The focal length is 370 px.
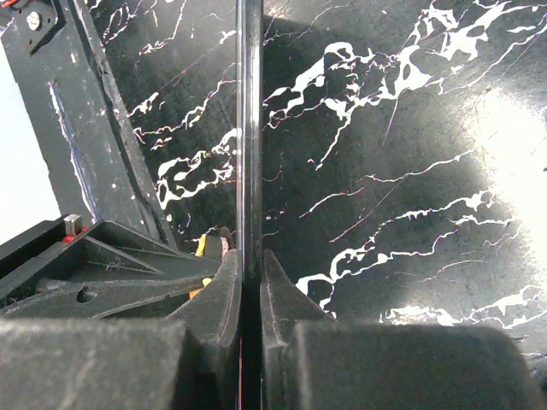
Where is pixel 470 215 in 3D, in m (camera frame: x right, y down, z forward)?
(0.124, 0.007, 0.238)

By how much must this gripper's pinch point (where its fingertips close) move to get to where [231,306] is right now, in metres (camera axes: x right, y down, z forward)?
(0.005, 0.005, -0.061)

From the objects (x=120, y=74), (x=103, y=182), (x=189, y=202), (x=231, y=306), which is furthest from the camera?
(x=103, y=182)

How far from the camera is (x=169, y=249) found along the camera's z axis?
0.22m

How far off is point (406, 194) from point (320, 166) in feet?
0.21

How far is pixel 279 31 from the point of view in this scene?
28.3 centimetres

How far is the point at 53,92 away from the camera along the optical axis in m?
0.41

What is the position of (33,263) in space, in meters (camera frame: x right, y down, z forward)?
(-0.112, 0.027, 0.167)

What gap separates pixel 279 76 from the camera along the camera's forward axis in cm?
28.7

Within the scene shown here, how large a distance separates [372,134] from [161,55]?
20.6cm

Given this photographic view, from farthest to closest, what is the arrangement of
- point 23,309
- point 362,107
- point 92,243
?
point 362,107 → point 92,243 → point 23,309

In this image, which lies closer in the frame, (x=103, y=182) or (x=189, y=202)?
(x=189, y=202)

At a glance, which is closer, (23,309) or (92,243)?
(23,309)

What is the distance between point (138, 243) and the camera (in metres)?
0.22

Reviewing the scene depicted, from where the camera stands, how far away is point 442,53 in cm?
23.7

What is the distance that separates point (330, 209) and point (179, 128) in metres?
0.16

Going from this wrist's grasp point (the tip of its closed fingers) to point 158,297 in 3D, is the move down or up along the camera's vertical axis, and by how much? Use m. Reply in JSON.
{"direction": "down", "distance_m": 0.029}

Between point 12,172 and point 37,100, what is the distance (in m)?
0.11

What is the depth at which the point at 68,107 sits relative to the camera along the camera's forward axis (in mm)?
401

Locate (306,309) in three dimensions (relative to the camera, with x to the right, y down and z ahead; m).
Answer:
(0.007, 0.024, 0.085)

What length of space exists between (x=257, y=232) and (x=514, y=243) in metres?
0.20

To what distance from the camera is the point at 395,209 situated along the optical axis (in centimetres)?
25.8

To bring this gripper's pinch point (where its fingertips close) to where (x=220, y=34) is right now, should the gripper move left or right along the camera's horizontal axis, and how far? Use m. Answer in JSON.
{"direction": "left", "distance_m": 0.029}

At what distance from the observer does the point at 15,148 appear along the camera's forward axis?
456 millimetres

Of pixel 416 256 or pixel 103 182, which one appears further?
pixel 103 182

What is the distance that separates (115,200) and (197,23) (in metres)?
0.19

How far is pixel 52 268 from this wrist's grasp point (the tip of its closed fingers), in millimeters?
94
